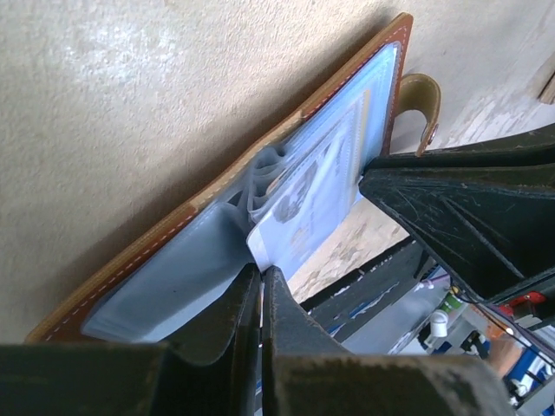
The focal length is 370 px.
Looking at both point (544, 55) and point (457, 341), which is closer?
point (544, 55)

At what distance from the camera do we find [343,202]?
180 millimetres

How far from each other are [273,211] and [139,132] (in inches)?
1.96

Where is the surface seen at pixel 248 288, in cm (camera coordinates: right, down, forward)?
(-0.9, 2.4, 11.4)

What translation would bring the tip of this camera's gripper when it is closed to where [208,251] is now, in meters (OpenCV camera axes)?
(-0.018, -0.010, -0.019)

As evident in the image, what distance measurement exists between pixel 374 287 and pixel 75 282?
0.297 metres

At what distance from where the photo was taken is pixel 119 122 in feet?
0.302

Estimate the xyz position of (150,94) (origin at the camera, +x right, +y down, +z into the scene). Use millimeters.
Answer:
(-32, -28, 93)

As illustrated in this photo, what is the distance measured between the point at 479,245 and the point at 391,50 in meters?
0.096

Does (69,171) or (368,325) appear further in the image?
(368,325)

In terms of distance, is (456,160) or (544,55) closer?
(456,160)

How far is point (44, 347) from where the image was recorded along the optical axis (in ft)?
0.108

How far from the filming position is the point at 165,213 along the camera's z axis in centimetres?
12.1

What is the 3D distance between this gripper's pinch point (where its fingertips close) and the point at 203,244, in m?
0.033

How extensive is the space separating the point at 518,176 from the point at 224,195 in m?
0.116

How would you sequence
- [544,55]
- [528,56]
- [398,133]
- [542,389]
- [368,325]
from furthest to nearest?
1. [542,389]
2. [368,325]
3. [544,55]
4. [528,56]
5. [398,133]

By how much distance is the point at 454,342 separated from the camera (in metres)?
1.341

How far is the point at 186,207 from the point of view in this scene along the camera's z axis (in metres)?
0.115

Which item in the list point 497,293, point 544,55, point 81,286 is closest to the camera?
point 81,286

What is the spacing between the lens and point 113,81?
0.280ft

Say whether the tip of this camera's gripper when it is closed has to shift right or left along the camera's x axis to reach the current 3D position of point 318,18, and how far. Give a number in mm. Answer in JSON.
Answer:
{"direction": "right", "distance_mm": 18}

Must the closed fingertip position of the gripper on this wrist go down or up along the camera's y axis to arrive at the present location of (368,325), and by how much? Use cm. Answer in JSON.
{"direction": "down", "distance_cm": 11.1}

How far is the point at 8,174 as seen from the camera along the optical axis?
8.2 centimetres

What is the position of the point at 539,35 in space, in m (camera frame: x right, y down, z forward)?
(0.193, -0.126, 0.269)

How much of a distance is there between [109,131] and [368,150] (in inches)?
4.35

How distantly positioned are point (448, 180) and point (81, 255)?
139 mm

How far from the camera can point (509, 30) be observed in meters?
0.224
